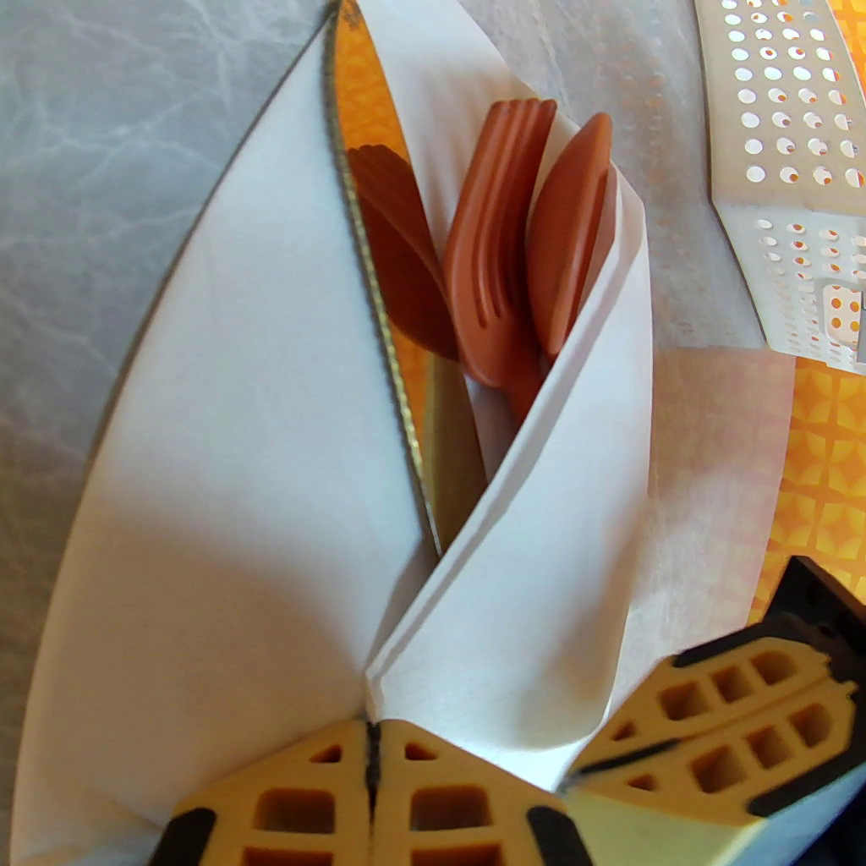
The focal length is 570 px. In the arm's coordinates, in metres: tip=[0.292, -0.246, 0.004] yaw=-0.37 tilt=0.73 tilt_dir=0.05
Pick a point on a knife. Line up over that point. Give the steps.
Knife: at (386, 254)
Where the gripper would land: (325, 713)
Gap right in the image ≈ 0.004 m
Gap up in the image ≈ 0.075 m
Image right, in the arm's axes = (cos(yaw), sin(yaw)) = (cos(-0.37), sin(-0.37)) = (0.932, -0.362)
Image up, in the arm's axes = (-sin(yaw), cos(yaw)) = (0.362, 0.932)
Move = gap right * image right + gap up * image up = 0.004 * (0.932, -0.362) + 0.075 * (0.362, 0.932) = (0.031, 0.068) m
New position = tip + move = (0.292, -0.246) + (0.031, 0.068) = (0.323, -0.178) m
Distance to move = sqrt(0.031^2 + 0.068^2) = 0.075 m
Lined up already (within 0.02 m)? 0.075 >= 0.02, so no
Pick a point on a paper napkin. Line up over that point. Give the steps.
Paper napkin: at (234, 474)
Where the gripper would land: (325, 713)
Gap right in the image ≈ -0.018 m
Gap up in the image ≈ 0.047 m
Image right, in the arm's axes = (cos(yaw), sin(yaw)) = (cos(-0.37), sin(-0.37)) = (0.932, -0.362)
Image up, in the arm's axes = (-sin(yaw), cos(yaw)) = (0.362, 0.932)
Move = gap right * image right + gap up * image up = -0.018 * (0.932, -0.362) + 0.047 * (0.362, 0.932) = (0.000, 0.050) m
New position = tip + move = (0.292, -0.246) + (0.000, 0.050) = (0.292, -0.196) m
Distance to move = sqrt(0.000^2 + 0.050^2) = 0.050 m
Lined up already (within 0.02 m)? 0.050 >= 0.02, so no
